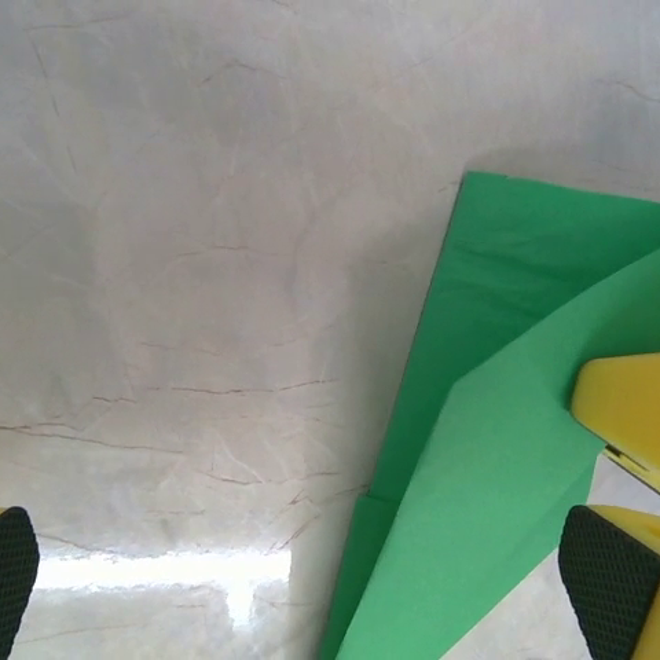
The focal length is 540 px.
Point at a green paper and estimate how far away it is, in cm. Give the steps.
Pixel: (530, 244)
Endpoints: (477, 619), (614, 198)
Span in the image = sqrt((614 - 477)^2 + (619 - 198)^2) = 443 px
Real span ≈ 13.6 cm
Distance from the camera = focal length * real span / span in the image = 540 * 13.6 / 443 = 16.6 cm
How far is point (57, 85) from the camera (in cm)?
10.7
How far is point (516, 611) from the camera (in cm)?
19.2
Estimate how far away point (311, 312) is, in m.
0.14
